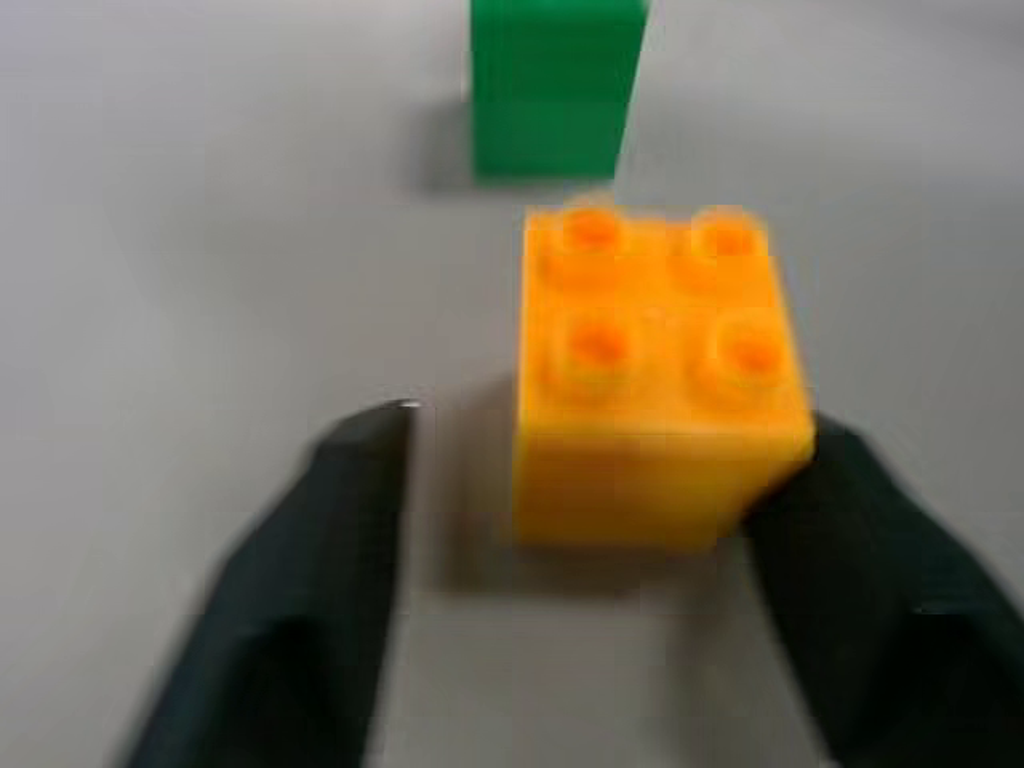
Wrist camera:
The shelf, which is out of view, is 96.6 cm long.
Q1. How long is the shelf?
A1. The shelf is 96.6 cm long.

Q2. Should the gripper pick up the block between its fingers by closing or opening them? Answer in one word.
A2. Closing

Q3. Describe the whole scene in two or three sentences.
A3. An orange toy brick with four round studs on top sits on a plain grey surface between two dark gripper fingers. Behind it is a green block, cut off by the top edge of the photo. The picture is somewhat blurry.

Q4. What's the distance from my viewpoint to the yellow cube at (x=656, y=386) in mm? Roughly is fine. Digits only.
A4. 75

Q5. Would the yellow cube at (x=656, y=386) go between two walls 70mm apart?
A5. yep

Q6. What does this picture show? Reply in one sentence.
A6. It shows a gripper's two dark fingers on either side of an orange toy brick, with a green block farther back on a grey surface.

